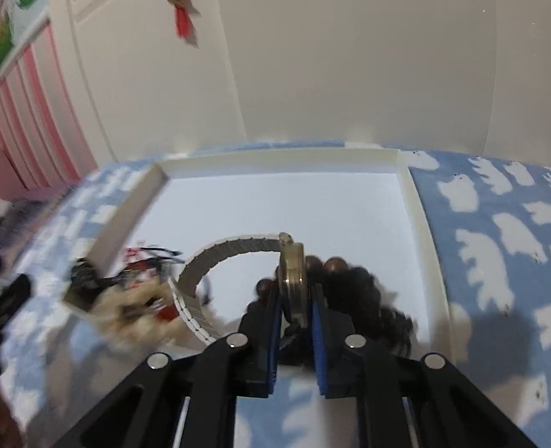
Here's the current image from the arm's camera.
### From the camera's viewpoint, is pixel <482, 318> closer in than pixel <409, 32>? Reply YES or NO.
YES

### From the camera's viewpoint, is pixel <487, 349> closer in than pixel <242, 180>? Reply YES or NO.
YES

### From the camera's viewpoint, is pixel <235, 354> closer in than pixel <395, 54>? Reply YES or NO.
YES

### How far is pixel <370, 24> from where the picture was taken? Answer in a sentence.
The camera is 0.243 meters from pixel <370, 24>.

